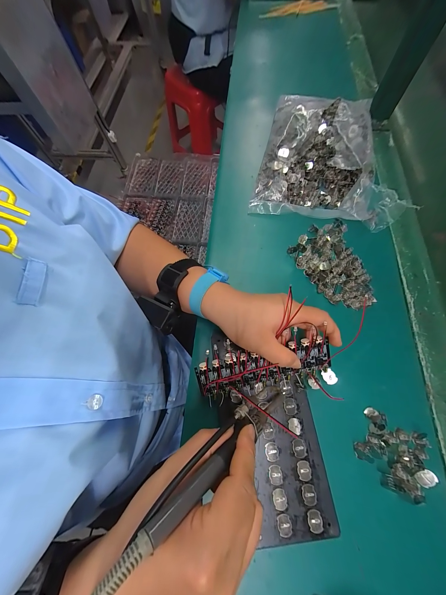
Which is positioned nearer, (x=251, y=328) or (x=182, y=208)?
(x=251, y=328)

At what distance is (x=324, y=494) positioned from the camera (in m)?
0.228

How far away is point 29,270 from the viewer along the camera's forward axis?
0.509 feet

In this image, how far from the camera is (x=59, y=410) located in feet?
0.524

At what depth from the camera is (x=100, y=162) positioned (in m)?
1.383

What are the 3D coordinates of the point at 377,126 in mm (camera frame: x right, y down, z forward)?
(310, -343, 432)

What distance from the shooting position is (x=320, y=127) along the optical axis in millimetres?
397

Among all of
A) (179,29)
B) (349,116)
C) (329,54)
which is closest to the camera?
(349,116)

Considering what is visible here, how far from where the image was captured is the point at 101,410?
181 mm

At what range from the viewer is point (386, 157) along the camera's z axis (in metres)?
0.411

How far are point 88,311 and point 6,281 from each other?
0.055 metres

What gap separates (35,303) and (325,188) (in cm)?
45.0

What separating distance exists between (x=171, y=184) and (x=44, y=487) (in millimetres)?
859

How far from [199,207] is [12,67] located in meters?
0.738

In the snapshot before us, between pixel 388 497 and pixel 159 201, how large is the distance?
85.2cm

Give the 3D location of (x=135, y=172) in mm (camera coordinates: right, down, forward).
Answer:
(-328, -469, 808)

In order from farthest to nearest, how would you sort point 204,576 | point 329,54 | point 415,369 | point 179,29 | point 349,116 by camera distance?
1. point 179,29
2. point 329,54
3. point 349,116
4. point 415,369
5. point 204,576

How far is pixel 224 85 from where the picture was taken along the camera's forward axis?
1001mm

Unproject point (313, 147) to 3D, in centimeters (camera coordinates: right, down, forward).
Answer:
(16.5, -27.3, 39.1)

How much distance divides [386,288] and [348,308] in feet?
0.214

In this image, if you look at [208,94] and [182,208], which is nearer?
[182,208]

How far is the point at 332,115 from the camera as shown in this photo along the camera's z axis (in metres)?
0.390

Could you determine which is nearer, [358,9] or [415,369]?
[415,369]
